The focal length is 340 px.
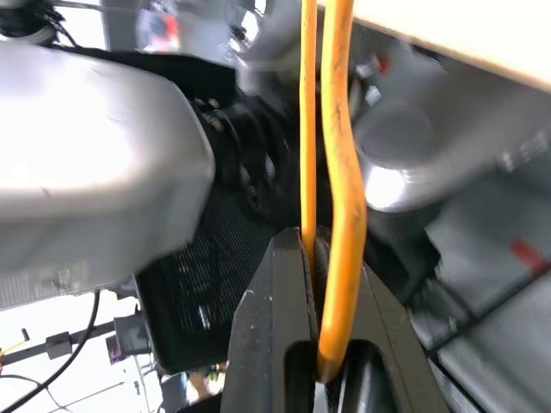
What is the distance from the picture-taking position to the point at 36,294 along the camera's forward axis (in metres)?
0.18

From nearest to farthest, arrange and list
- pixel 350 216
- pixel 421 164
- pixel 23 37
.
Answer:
1. pixel 350 216
2. pixel 421 164
3. pixel 23 37

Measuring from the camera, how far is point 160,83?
219mm

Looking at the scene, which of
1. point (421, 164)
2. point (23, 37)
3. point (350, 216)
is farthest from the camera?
point (23, 37)

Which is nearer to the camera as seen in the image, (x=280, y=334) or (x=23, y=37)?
(x=280, y=334)

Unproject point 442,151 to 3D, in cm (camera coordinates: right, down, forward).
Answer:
(13.1, -4.3, 25.6)

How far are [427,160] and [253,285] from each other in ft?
0.74

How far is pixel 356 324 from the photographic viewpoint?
63 millimetres

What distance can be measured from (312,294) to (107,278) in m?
0.17

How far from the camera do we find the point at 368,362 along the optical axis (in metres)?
0.06

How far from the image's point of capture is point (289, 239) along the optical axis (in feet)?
0.27

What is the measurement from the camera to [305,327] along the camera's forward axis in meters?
0.06

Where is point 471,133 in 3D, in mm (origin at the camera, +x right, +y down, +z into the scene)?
(152, -56, 254)

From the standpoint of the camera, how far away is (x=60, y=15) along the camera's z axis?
378 millimetres

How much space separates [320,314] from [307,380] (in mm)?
15

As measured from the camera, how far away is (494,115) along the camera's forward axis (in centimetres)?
24.8

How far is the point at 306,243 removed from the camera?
0.280 feet

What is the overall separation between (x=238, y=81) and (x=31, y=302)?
1.083 feet

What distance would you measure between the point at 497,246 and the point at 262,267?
0.97 m

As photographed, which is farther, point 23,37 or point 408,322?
point 23,37

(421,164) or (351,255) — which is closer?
(351,255)

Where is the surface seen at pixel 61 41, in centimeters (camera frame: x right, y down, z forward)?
(-23.8, -18.9, 38.1)

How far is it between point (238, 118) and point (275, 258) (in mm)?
194
